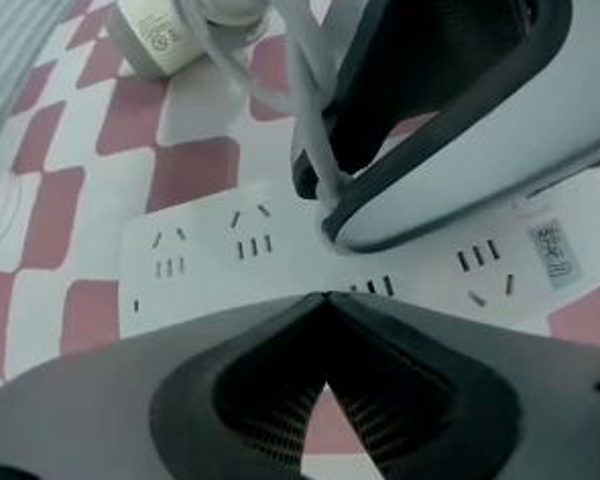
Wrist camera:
<question>Report the depth value at point (x=251, y=169).
[A] 17.9 cm
[B] 3.9 cm
[C] 8.3 cm</question>
<answer>A</answer>
<question>How far does the camera sit from point (x=98, y=306)?
[A] 109.4 cm
[B] 33.5 cm
[C] 60.5 cm
[D] 18.6 cm</question>
<answer>D</answer>
<question>What is the distance between the camera and point (x=104, y=121)?
[A] 37.4 cm
[B] 22.8 cm</question>
<answer>B</answer>
<question>closest to cam between point (x=578, y=304) and point (x=104, y=88)?
[A] point (x=104, y=88)
[B] point (x=578, y=304)</question>
<answer>B</answer>
<question>Depth-wise, point (x=540, y=259) or point (x=90, y=68): which comes first?
[A] point (x=540, y=259)
[B] point (x=90, y=68)</question>
<answer>A</answer>
